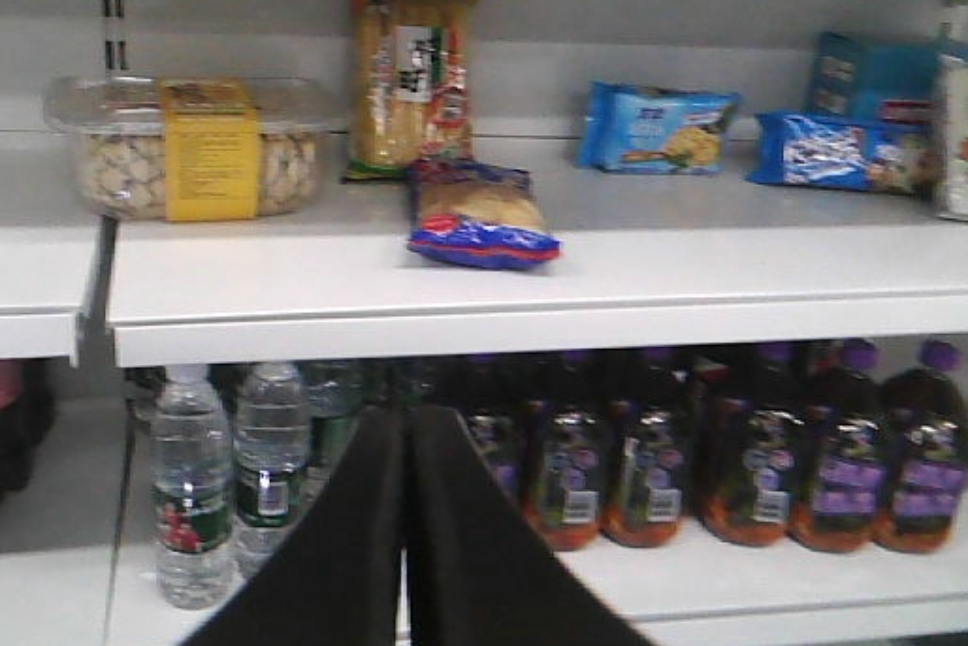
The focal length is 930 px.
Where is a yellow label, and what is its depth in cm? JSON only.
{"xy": [211, 123], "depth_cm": 70.9}
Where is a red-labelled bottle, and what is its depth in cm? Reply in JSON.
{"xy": [931, 420], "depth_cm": 84.9}
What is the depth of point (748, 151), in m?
1.049
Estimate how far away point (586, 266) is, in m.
0.723
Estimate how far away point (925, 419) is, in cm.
85.1
